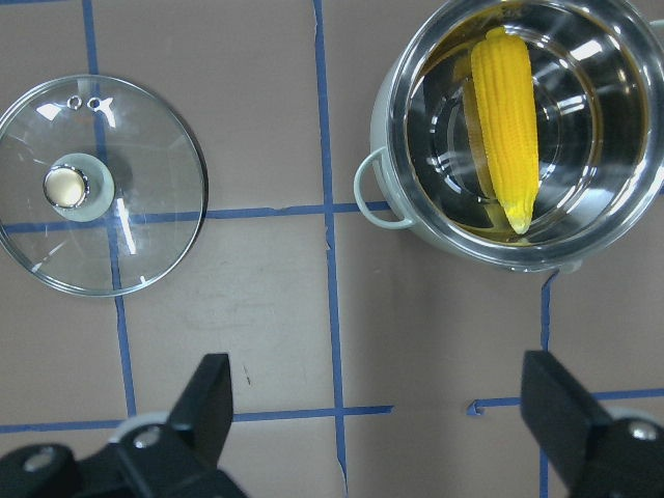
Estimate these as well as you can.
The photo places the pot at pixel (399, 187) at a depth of 391 millimetres.
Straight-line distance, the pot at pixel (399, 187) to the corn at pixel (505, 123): 124 millimetres.
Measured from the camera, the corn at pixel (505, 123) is 432 millimetres away.
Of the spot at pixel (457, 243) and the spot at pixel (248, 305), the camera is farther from the spot at pixel (248, 305).
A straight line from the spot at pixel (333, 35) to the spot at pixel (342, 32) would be 10 millimetres long.
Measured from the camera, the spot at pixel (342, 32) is 505 millimetres away.
